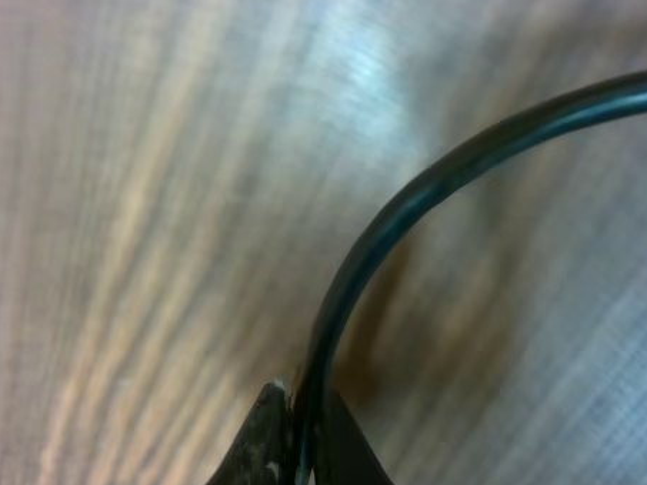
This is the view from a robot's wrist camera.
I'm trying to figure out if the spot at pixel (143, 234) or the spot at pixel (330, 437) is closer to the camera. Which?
The spot at pixel (330, 437)

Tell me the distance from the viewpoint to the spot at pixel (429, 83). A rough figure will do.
0.08m

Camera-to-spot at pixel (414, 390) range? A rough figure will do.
0.10m

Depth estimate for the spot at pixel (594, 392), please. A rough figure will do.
0.09m

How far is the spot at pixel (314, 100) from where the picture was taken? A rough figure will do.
0.09m

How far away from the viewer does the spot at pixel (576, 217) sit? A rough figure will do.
0.08m

